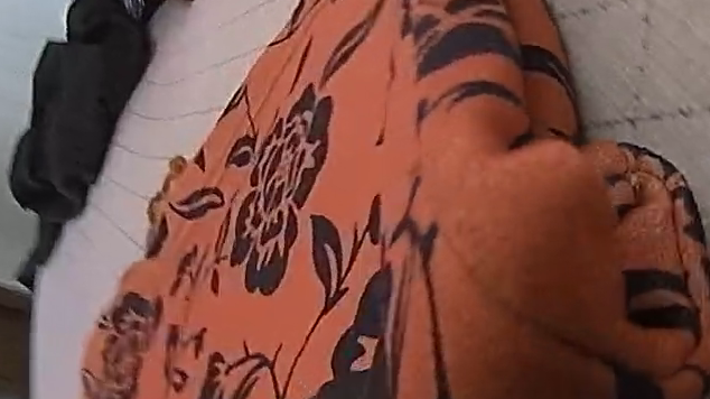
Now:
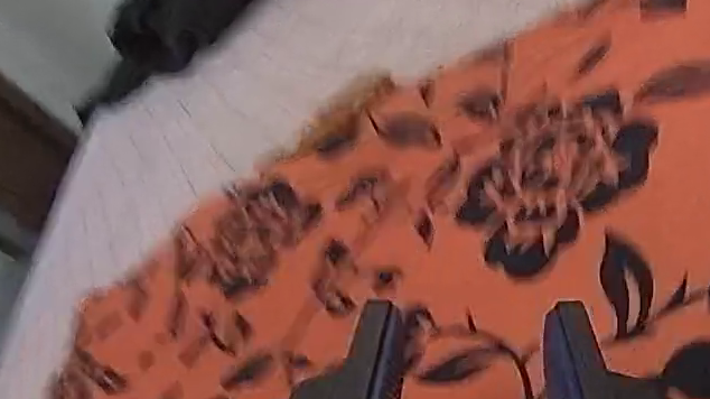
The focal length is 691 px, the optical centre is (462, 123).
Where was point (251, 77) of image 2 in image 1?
[126, 193]
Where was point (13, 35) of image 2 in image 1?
out of view
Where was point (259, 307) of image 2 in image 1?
out of view
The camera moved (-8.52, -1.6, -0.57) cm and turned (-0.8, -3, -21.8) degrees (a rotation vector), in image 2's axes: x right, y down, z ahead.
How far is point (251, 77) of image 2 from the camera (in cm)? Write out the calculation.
Same point in image 1: (126, 193)
Lens distortion: too large to triangulate
Depth by eye ≈ 57.6 cm
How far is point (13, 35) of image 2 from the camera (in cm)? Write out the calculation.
Same point in image 1: out of view, so can't triangulate
Depth by eye ≈ 117.0 cm
